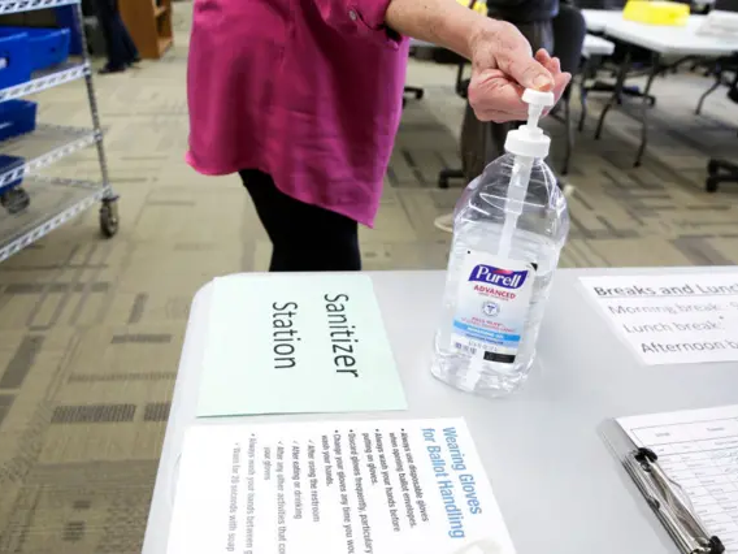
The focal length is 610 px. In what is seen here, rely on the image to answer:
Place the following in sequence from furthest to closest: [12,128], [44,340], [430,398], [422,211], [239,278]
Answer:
[422,211] → [12,128] → [44,340] → [239,278] → [430,398]

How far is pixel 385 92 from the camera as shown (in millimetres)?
923

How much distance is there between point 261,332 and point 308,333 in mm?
54

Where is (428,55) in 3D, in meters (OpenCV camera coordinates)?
(0.32, -1.20, 3.30)

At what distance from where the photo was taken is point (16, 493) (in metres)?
1.33

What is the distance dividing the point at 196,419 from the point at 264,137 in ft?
1.66

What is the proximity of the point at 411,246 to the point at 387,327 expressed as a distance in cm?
172

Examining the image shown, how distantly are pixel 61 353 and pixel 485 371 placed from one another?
152cm

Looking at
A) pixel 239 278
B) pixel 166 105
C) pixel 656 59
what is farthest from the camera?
pixel 166 105

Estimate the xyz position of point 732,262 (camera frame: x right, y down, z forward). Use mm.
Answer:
(1465, -60, 2489)

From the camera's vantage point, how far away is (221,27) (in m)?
0.86

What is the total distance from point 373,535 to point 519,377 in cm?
26

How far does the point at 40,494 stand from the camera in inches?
52.4

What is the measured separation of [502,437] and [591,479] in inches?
3.3

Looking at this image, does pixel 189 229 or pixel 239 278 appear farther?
pixel 189 229

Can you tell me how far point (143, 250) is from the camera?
2.31 meters

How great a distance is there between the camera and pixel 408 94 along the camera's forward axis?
4.35 metres

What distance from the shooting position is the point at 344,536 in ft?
1.53

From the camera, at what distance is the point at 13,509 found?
1296 millimetres

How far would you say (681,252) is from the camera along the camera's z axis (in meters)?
2.54

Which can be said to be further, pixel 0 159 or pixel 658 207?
pixel 658 207

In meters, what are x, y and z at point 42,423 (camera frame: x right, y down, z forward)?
(-0.83, 0.37, 1.51)

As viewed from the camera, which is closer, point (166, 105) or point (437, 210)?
point (437, 210)
